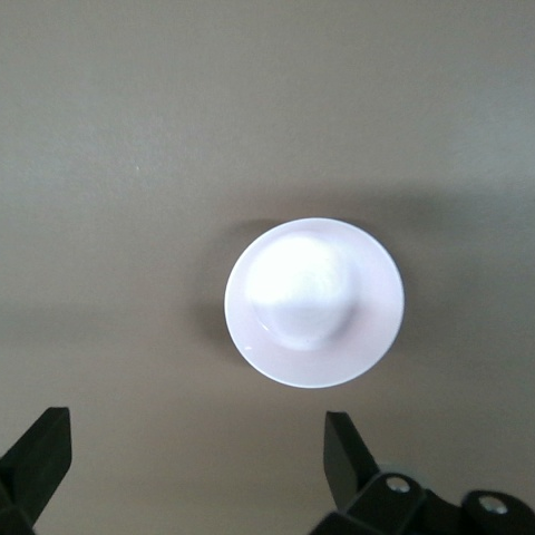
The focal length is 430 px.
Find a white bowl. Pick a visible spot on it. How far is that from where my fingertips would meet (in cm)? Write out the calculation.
Where the fingertips would meet: at (198, 435), depth: about 16.4 cm
White bowl: at (314, 301), depth: about 32.6 cm
Ahead = object depth - fingertip depth = 32.6 - 16.4 = 16.2 cm
Right of the fingertips: about 7.8 cm
Down from the fingertips: about -4.0 cm
Straight-line distance = sqrt(ahead^2 + right^2 + down^2) = sqrt(16.2^2 + 7.8^2 + (-4.0)^2) = 18.4 cm
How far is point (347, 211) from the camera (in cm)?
31.9
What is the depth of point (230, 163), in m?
0.32
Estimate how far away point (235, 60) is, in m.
0.30
